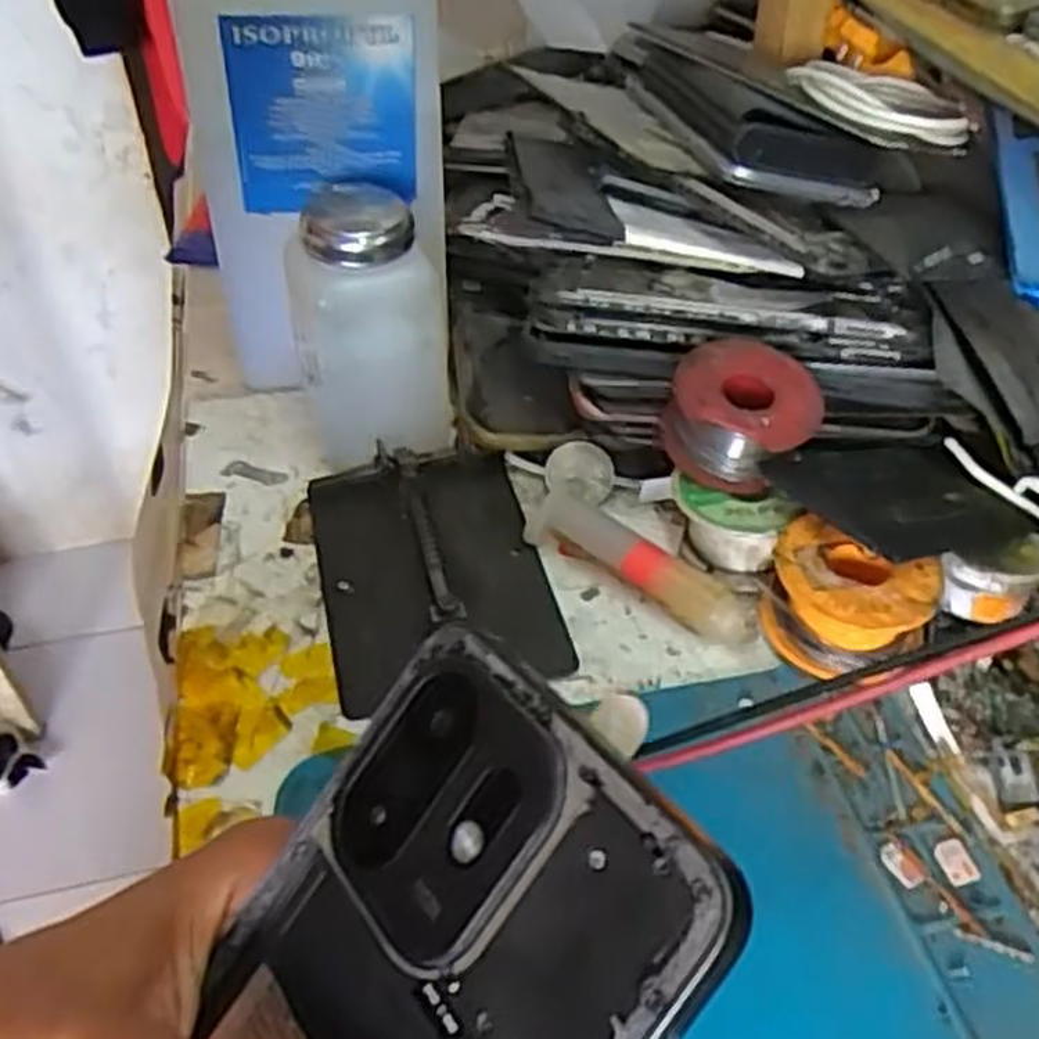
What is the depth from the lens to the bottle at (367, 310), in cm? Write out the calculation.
Edges: (325, 185), (368, 463)
Real size across the line of sight ≈ 11.1 cm
Apparent size = √((368 − 325)² + (463 − 185)²) = 281 px
Focal length ≈ 1040 px
Depth = focal length × real size ÷ apparent size = 1040 × 11.1 ÷ 281 = 41.1 cm
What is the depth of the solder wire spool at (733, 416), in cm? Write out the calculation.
Edges: (661, 417), (823, 416)
Real size across the line of sight ≈ 6.0 cm
Apparent size = √((823 − 661)² + (417 − 416)²) = 162 px
Depth = focal length × real size ÷ apparent size = 1040 × 6.0 ÷ 162 = 38.5 cm
